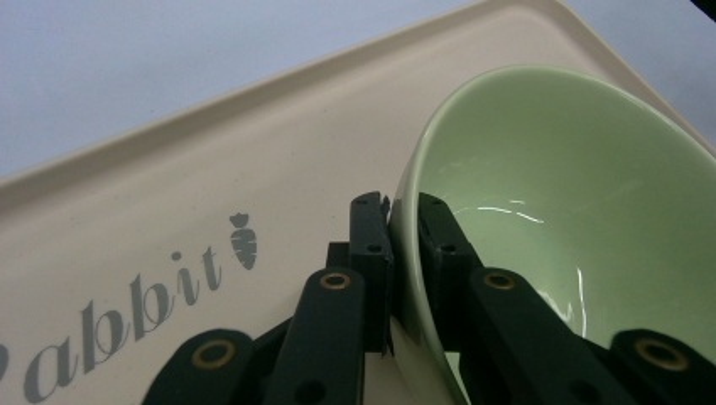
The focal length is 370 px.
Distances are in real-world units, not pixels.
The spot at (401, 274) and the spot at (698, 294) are 3 inches apart.
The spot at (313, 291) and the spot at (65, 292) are 3 inches apart.
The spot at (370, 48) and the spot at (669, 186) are 5 inches apart.
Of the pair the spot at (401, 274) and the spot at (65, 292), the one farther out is the spot at (65, 292).
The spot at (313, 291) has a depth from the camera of 3 inches.
